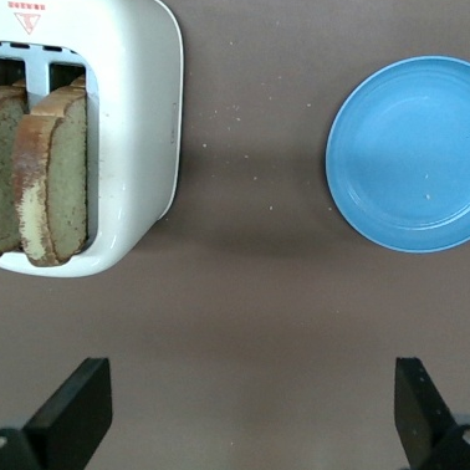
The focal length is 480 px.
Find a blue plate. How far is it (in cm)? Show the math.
Location: (425, 154)
Endpoints: (425, 57), (425, 251)
Span in pixels = 251 − 57 = 194 px
Actual span ≈ 19.8 cm
Depth = focal length × actual span / span in pixels = 480 × 19.8 / 194 = 49.0 cm
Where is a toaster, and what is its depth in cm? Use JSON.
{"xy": [45, 25], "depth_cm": 31.2}
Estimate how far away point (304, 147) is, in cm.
49.7
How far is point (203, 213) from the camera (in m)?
0.516
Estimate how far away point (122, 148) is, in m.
0.335
